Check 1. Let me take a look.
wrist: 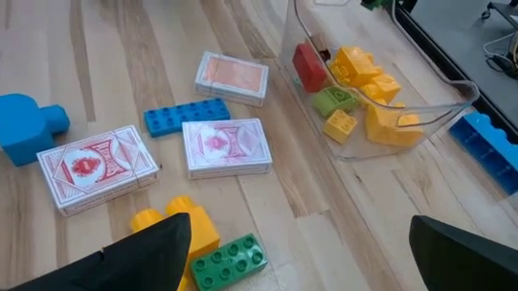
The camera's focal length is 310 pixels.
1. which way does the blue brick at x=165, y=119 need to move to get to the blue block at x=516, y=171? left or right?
right
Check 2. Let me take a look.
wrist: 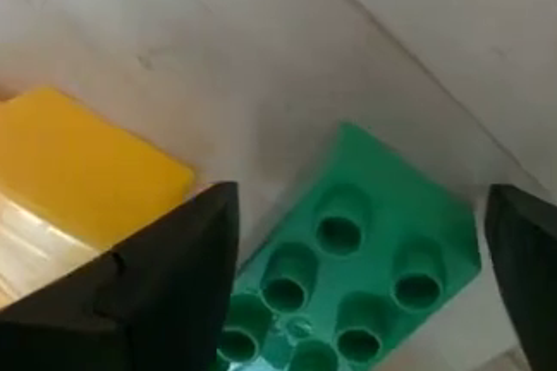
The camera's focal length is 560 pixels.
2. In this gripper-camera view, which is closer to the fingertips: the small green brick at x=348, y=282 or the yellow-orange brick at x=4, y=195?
the small green brick
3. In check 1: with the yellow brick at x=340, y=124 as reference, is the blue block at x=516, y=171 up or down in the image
down
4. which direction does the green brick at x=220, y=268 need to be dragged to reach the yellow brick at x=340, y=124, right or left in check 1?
right
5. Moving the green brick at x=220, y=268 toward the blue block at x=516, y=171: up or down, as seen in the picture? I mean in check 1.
up
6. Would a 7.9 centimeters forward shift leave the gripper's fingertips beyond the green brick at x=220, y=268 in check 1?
no
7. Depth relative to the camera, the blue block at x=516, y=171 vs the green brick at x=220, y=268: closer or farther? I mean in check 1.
farther
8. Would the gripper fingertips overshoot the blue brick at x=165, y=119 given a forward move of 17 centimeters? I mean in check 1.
no
